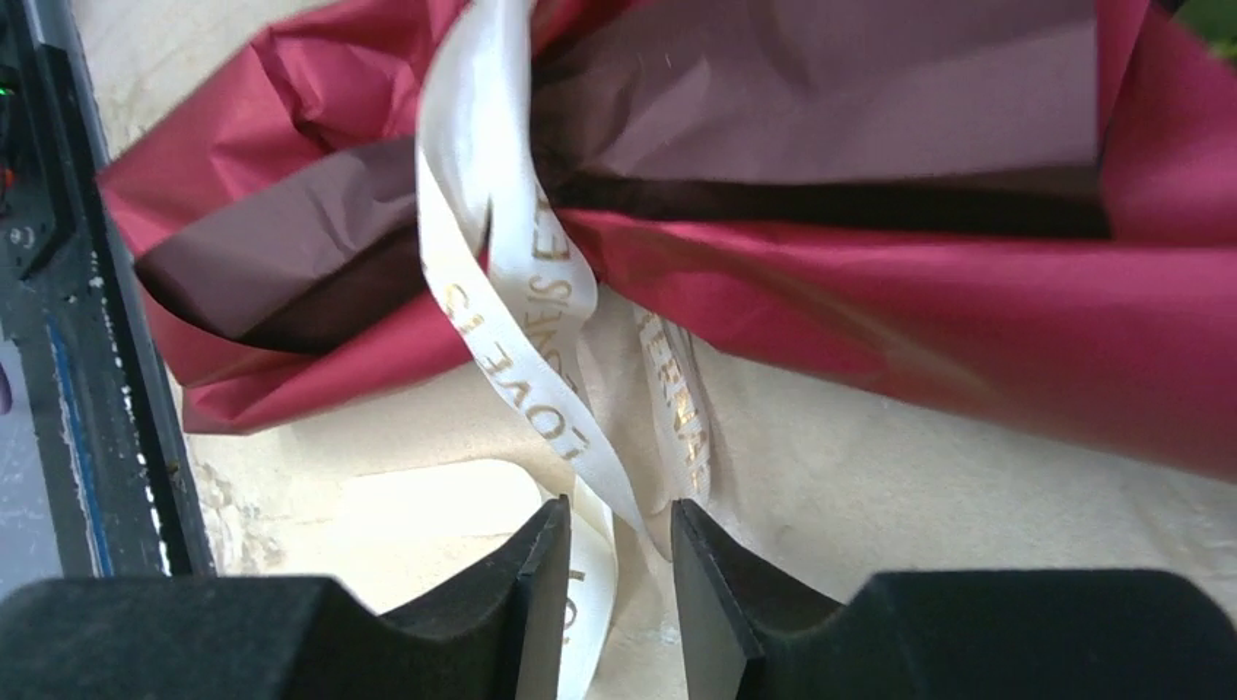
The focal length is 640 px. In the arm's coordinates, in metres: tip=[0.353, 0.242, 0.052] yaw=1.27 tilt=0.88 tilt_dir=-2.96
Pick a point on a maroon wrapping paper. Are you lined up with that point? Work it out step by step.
Maroon wrapping paper: pixel (1062, 339)
Spot straight below the gripper: (641, 504)
Error right in the picture ≈ 0.084 m
Error up in the picture ≈ 0.037 m
Picture right, in the arm's axes = (cos(yaw), sin(yaw)) = (cos(1.27), sin(1.27)) = (0.296, 0.955)
Picture up, in the arm's axes = (-sin(yaw), cos(yaw)) = (-0.955, 0.296)
Move = error right × picture right + error up × picture up = 0.084 × (0.296, 0.955) + 0.037 × (-0.955, 0.296) = (-0.010, 0.091) m
Target = tip + move = (0.353, 0.242) + (-0.010, 0.091) = (0.343, 0.333) m
Distance to move = √((-0.010)² + 0.091²) = 0.092 m
Lined up (within 0.02 m)? 0.092 ≥ 0.02, so no
